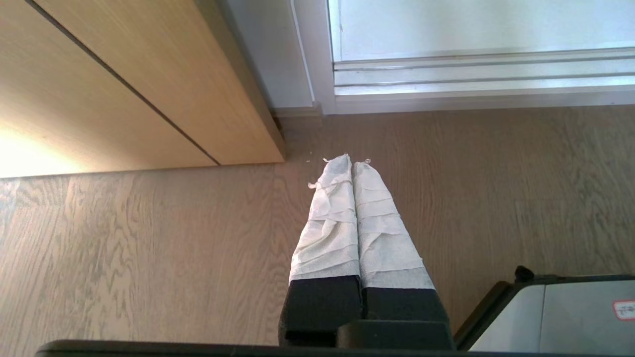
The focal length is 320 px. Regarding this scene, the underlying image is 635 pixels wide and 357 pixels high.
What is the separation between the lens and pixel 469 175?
2.432 ft

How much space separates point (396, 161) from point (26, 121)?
720 millimetres

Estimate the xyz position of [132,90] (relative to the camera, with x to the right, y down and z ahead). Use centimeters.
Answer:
(-27.3, -13.7, 47.1)

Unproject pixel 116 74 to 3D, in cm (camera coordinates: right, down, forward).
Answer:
(-27.3, -14.8, 43.1)

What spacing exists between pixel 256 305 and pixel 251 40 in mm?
529

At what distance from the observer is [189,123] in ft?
1.87

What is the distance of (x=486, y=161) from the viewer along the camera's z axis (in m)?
0.75

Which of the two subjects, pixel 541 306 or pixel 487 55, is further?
pixel 487 55

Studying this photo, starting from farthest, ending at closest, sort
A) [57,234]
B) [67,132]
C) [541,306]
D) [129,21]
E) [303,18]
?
1. [57,234]
2. [67,132]
3. [303,18]
4. [541,306]
5. [129,21]

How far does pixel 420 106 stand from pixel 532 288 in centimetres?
48.5

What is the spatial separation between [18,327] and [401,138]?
98.7 centimetres

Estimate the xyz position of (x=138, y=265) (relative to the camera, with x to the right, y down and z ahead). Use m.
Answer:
(-0.420, 0.191, 0.748)

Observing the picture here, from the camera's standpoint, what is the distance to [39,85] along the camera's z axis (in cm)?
45.1

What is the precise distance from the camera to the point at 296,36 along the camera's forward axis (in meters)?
0.54

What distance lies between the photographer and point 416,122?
78.9cm

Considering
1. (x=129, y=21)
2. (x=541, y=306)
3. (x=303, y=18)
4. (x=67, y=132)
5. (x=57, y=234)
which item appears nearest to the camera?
(x=129, y=21)

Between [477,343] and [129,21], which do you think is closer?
[129,21]

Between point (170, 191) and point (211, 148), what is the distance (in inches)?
7.91

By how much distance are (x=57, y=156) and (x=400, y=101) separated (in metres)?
0.78

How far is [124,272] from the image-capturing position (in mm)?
746

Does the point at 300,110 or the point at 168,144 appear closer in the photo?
the point at 168,144

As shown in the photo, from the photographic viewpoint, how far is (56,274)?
29.95 inches

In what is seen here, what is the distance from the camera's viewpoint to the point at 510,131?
0.76 meters
